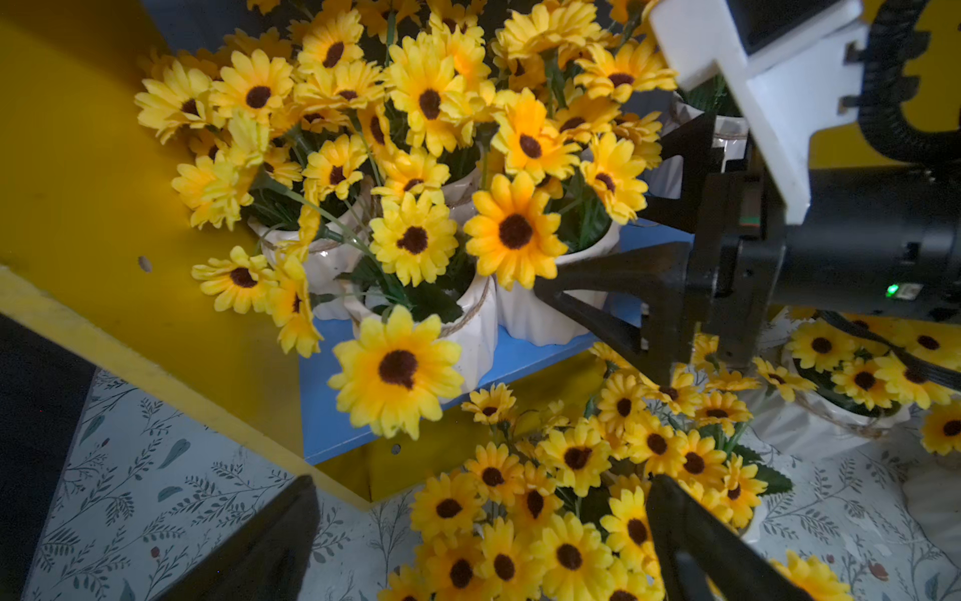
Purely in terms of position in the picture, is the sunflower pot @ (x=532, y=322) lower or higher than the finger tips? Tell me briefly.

The sunflower pot @ (x=532, y=322) is higher in the picture.

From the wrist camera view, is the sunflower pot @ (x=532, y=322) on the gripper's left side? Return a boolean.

false

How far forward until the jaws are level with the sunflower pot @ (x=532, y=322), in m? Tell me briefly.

Looking down the gripper's axis, the fingertips are behind the sunflower pot @ (x=532, y=322) by 0.131m.

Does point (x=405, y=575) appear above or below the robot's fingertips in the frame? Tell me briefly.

Point (x=405, y=575) appears below the robot's fingertips in the frame.

